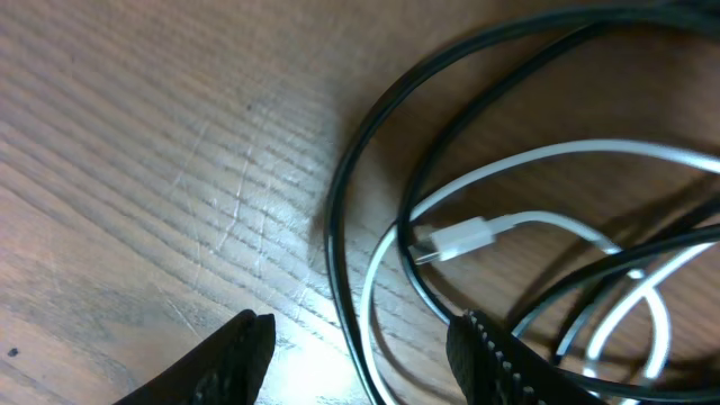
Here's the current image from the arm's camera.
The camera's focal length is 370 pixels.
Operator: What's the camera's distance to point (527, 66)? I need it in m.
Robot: 0.10 metres.
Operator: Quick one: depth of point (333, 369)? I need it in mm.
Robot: 135 millimetres.
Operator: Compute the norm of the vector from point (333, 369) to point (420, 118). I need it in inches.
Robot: 4 inches.
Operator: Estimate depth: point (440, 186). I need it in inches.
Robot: 4 inches.
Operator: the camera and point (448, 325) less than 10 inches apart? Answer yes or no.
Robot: Yes.
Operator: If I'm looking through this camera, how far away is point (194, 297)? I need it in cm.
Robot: 13 centimetres.
